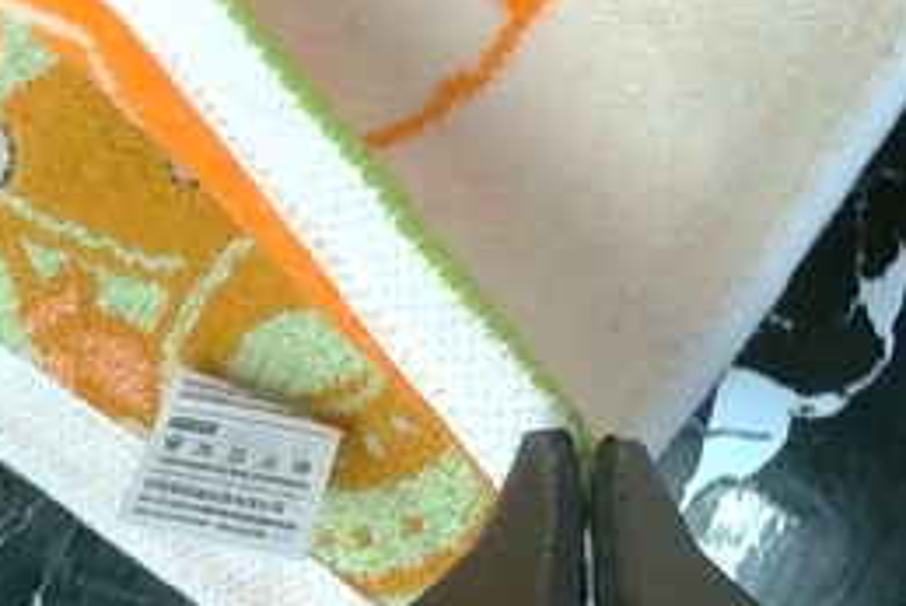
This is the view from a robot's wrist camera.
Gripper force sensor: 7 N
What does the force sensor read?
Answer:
7 N
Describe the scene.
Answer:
A folded, towel-like cloth in orange, green, white and beige lies on a dark, glossy surface with white marble-like veining. A white label with printed text and care symbols rests against the patterned part of the cloth. Two dark gripper fingers reach in from the bottom edge, at the edge of the fabric.
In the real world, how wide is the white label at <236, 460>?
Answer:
3.0 centimeters or so.
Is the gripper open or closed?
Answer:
Closed, or nearly so
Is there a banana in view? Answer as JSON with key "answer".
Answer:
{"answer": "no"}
